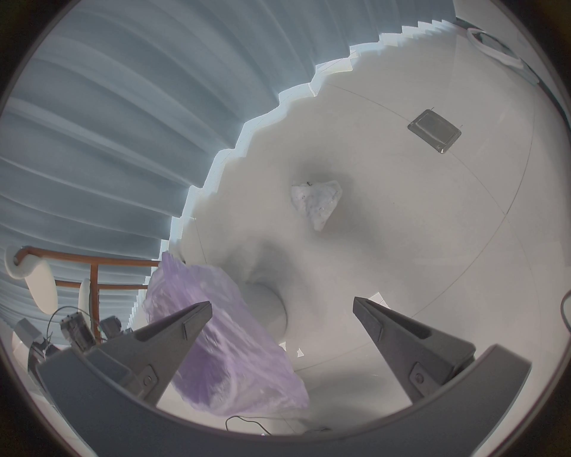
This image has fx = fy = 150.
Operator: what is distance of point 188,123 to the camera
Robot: 421 mm.
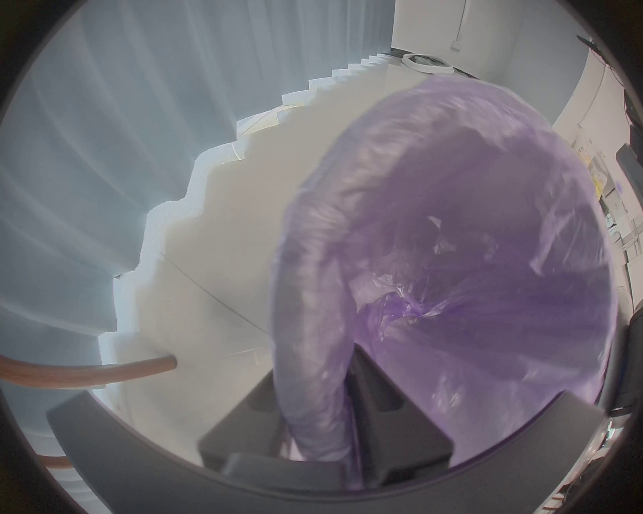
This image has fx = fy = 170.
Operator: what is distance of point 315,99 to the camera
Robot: 537 mm.
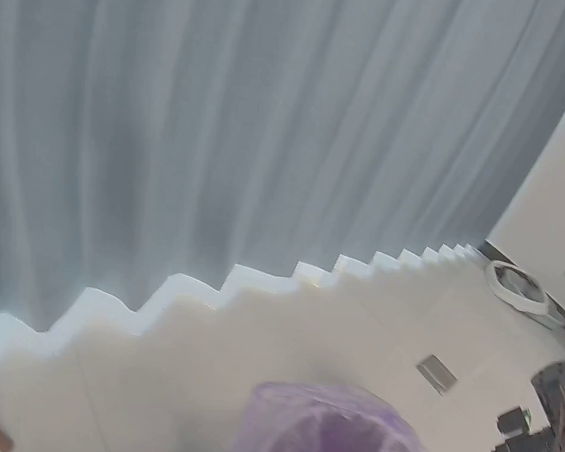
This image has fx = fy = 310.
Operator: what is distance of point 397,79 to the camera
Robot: 753 mm.
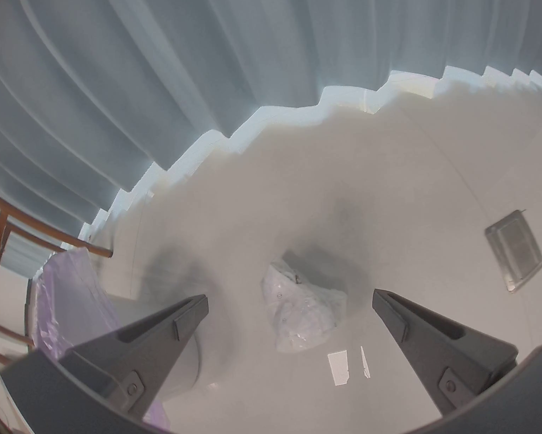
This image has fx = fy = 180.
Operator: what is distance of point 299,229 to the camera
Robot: 310 mm.
